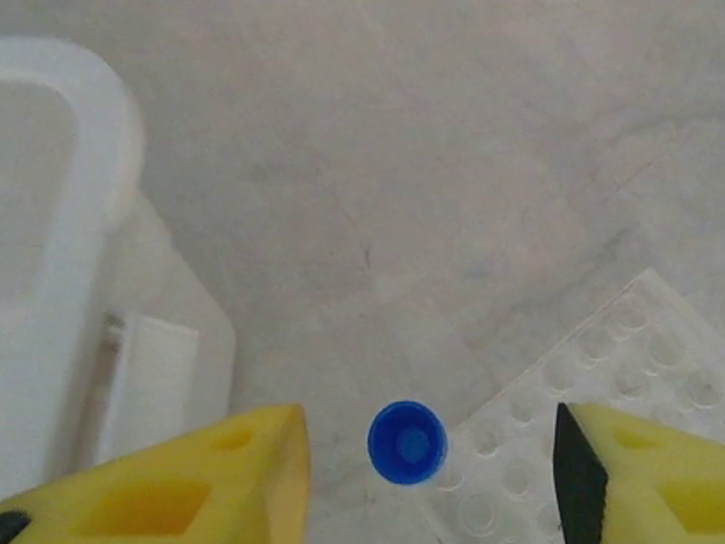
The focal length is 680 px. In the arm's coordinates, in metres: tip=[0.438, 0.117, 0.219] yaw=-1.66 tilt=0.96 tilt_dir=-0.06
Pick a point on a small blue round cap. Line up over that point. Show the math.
Small blue round cap: pixel (408, 441)
Going straight down, the gripper lands at: (442, 470)
Error right in the image: about -0.006 m
Error up in the image: about 0.004 m
Image right, in the arm's axes = (cos(yaw), sin(yaw)) = (cos(-1.66), sin(-1.66)) = (-0.089, -0.996)
Image up, in the arm's axes = (-sin(yaw), cos(yaw)) = (0.996, -0.089)
Move = error right * image right + error up * image up = -0.006 * (-0.089, -0.996) + 0.004 * (0.996, -0.089) = (0.005, 0.006) m
Target = tip + move = (0.438, 0.117) + (0.005, 0.006) = (0.443, 0.123) m
Length of the move = sqrt(0.005^2 + 0.006^2) = 0.008 m
Lined up already (within 0.02 m)? 0.008 < 0.02, so yes
